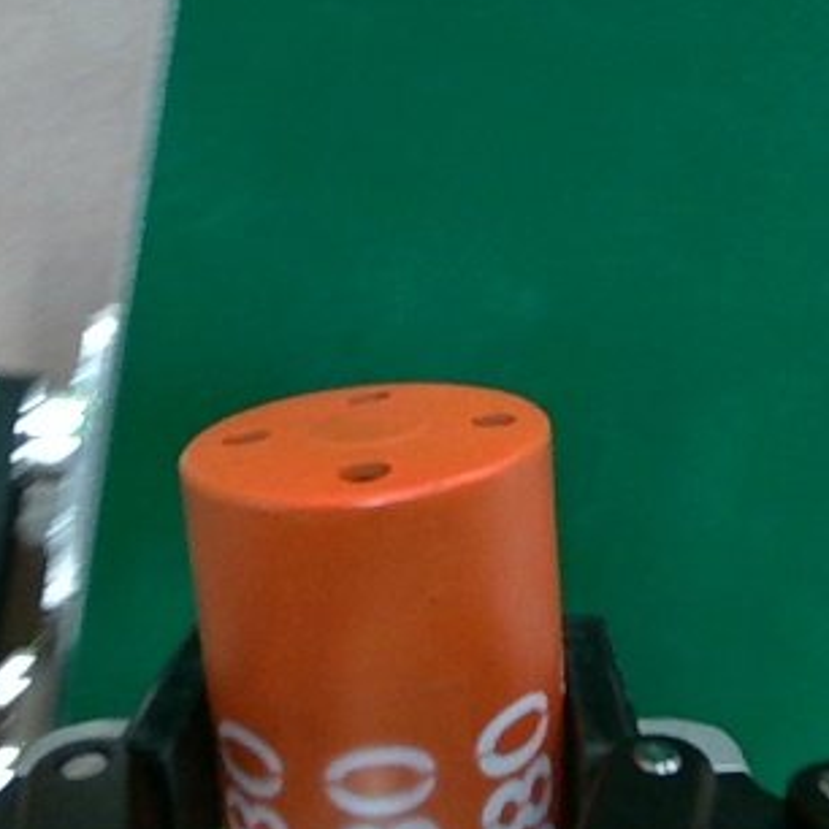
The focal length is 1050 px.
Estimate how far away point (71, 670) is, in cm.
16.5
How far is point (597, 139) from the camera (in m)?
0.19
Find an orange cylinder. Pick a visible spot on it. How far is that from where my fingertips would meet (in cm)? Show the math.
Where the fingertips would meet: pixel (403, 669), depth ~ 16.4 cm
Orange cylinder: pixel (372, 524), depth ~ 10.8 cm
Forward = object depth - fingertip depth = 10.8 - 16.4 = -5.6 cm
Right of the fingertips ~ 0.0 cm
Down from the fingertips ~ -3.6 cm
Total distance = sqrt(forward**2 + right**2 + down**2) = sqrt((-5.6)**2 + 0.0**2 + (-3.6)**2) = 6.7 cm
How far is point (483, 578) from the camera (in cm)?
11.4
